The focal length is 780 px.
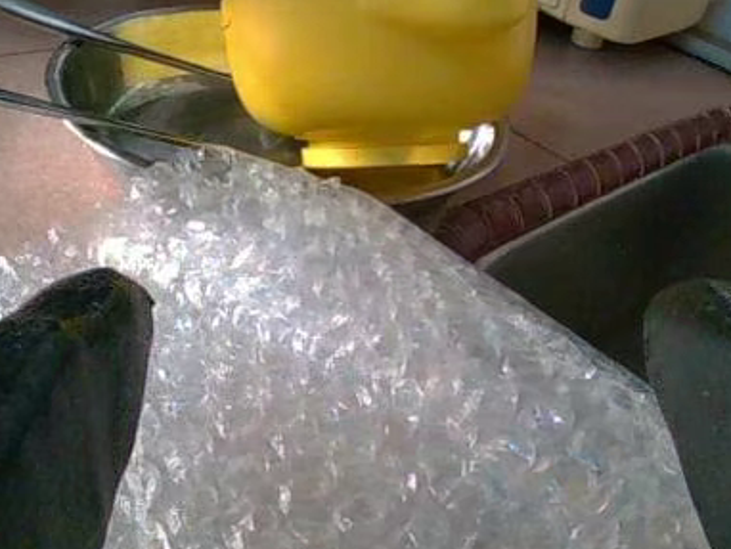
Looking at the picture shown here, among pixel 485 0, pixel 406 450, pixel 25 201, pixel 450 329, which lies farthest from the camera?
pixel 25 201

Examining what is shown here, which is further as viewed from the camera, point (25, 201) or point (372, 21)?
point (25, 201)

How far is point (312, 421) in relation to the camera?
0.148 meters

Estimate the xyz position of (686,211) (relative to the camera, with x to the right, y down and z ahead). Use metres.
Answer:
(0.174, -0.035, 0.416)

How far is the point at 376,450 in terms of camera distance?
0.145 meters

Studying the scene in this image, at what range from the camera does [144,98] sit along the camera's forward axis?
29.8cm

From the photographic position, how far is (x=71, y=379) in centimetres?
7.3

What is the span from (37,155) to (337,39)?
0.398 feet

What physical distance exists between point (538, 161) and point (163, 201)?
195mm

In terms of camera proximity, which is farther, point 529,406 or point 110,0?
point 110,0

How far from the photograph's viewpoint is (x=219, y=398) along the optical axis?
0.151m

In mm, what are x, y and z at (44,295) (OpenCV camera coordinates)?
(-37, 2, 86)

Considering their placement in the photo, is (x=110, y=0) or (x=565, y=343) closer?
(x=565, y=343)

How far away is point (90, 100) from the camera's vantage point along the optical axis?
280mm

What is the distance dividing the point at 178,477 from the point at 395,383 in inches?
1.85

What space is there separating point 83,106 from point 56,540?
0.232 meters

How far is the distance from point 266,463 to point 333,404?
19 mm

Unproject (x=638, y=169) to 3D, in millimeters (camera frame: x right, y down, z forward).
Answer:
(129, -50, 363)

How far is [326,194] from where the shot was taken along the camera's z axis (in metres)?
0.198

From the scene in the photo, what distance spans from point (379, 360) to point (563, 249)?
0.654ft

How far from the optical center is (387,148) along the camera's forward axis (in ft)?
0.827

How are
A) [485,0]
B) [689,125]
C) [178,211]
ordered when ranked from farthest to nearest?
1. [689,125]
2. [485,0]
3. [178,211]

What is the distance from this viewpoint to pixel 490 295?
177 mm
